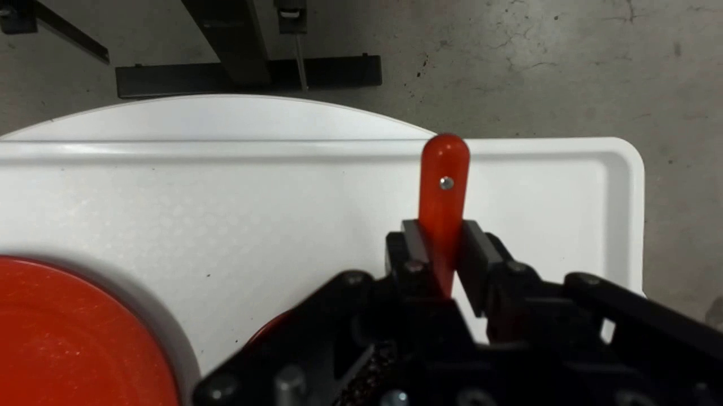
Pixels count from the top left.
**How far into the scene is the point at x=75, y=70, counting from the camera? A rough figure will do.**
About 103 cm

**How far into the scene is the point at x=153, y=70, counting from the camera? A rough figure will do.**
About 94 cm

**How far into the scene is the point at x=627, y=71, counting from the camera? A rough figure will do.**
About 125 cm

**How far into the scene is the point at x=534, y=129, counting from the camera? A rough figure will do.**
About 123 cm

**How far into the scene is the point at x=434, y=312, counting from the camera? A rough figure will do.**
About 10 cm

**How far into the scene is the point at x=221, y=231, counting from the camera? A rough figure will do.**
About 33 cm

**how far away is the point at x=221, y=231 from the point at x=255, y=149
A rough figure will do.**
About 7 cm

